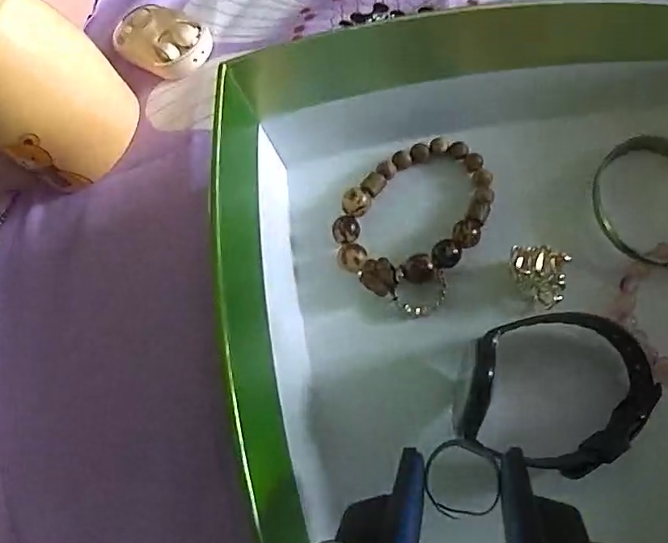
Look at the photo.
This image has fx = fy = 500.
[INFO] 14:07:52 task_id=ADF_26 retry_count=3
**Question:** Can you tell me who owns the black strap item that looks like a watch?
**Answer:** No, I can't tell who owns it.

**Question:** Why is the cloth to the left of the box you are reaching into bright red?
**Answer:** The cloth to the left of the box is purple, not red.

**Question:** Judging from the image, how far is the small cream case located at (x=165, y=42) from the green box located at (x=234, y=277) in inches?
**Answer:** around 7.4 inches

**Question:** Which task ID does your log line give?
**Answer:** The log line gives the task ID as ADF_26.

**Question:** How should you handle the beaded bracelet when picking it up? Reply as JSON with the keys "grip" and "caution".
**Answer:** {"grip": "close gently on one or two beads", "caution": "lift slowly so the string is not stretched or snagged"}

